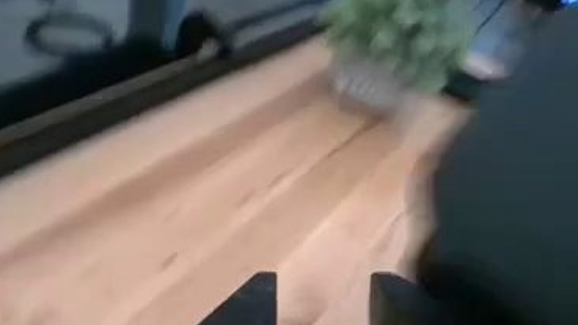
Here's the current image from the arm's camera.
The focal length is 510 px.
Need depth of point column 73, row 262 from the camera. Around 31.5 centimetres.
Point column 41, row 160 and point column 95, row 250: which is further from the camera? Point column 41, row 160 is further away.
Is distance camera to point column 263, row 295 smaller than 19 centimetres? yes
From the camera, how far is point column 190, row 322? Approximately 30.6 centimetres.
Say the depth of point column 406, row 173. That's 50.8 centimetres.
How far is point column 212, row 197 from me, looking through this camera? Approximately 40.4 centimetres.
Checking: how far is point column 95, row 250 from point column 212, row 197? It's about 10.5 centimetres.
Between point column 190, row 322 and point column 41, row 160, what's the distance? About 17.6 centimetres, straight-line.
